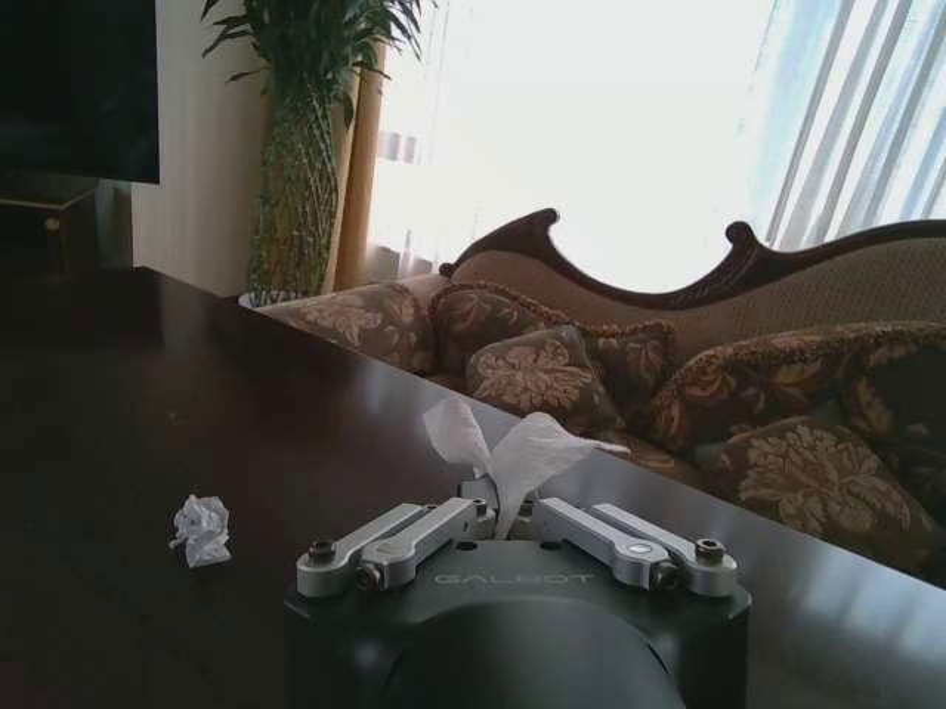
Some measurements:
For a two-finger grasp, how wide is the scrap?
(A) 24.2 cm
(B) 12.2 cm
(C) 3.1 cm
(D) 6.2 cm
(C)
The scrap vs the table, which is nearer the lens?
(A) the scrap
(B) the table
(A)
